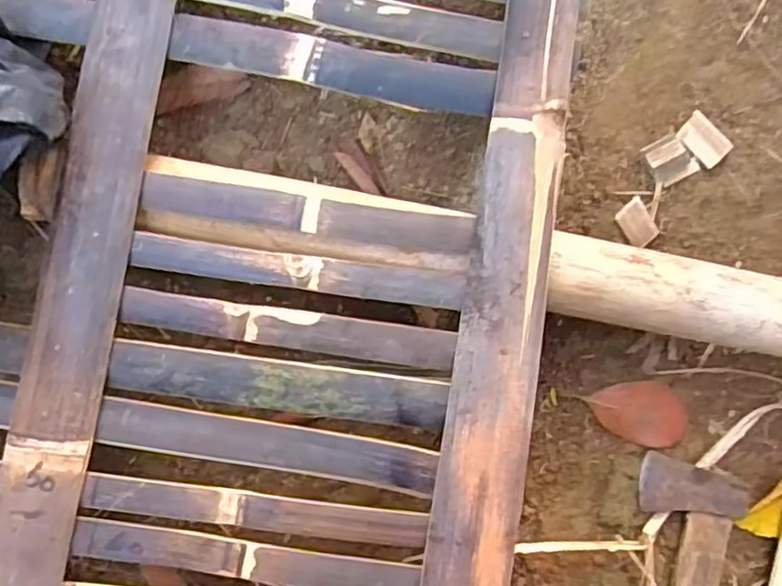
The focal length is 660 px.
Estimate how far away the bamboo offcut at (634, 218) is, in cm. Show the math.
Edge pixels: (624, 205), (648, 244)
Real size ~ 3.7 cm
Apparent size = sqrt((648 - 624)**2 + (244 - 205)**2) = 46 px
Depth = focal length * real size / apparent size = 660 * 3.7 / 46 = 53.1 cm
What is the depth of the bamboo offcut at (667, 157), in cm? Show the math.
Edge pixels: (650, 172), (689, 151)
Real size ~ 3.6 cm
Apparent size = sqrt((689 - 650)**2 + (172 - 151)**2) = 44 px
Depth = focal length * real size / apparent size = 660 * 3.6 / 44 = 54.0 cm
